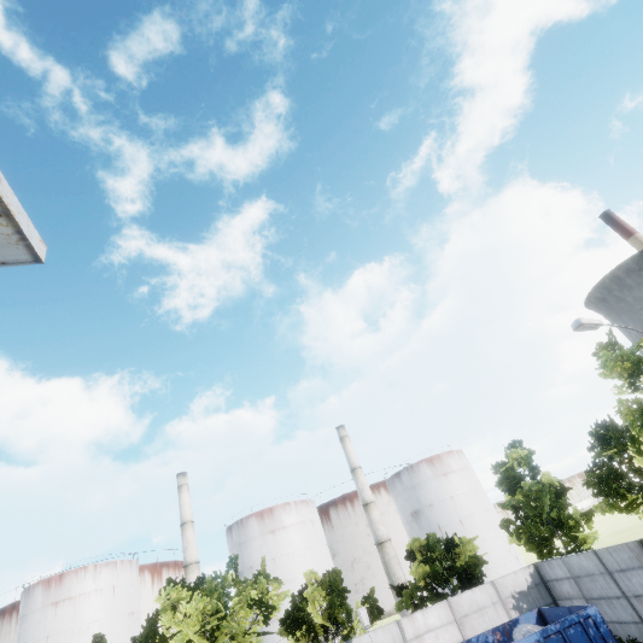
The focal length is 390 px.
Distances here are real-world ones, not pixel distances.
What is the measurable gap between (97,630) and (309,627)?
3664cm

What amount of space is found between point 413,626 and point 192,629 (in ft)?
39.6

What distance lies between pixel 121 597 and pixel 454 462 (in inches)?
1829

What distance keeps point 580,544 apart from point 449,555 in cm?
764

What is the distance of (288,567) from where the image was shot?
47232 millimetres

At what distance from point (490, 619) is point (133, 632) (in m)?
44.7

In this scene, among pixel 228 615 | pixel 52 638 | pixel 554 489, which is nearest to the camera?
pixel 228 615

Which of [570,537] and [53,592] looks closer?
[570,537]

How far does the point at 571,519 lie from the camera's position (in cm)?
2428

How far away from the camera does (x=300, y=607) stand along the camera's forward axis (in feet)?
77.0

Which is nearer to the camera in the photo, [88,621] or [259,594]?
[259,594]

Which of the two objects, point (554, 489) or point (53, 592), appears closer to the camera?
point (554, 489)

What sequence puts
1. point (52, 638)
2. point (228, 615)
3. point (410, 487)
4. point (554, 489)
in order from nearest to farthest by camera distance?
point (228, 615), point (554, 489), point (52, 638), point (410, 487)

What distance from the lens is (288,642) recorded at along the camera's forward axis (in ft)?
68.1

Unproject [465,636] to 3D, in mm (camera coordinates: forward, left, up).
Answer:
(21131, -7481, -16577)

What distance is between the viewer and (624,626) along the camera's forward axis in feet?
61.2

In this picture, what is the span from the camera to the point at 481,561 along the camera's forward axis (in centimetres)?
2602

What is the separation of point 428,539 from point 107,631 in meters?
40.9

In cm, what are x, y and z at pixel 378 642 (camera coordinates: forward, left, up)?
(2060, -286, -1664)

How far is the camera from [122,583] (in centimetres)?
4702

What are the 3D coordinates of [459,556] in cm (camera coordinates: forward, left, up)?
(2587, -882, -1524)

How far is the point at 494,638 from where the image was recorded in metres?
18.9

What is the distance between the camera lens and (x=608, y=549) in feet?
60.3
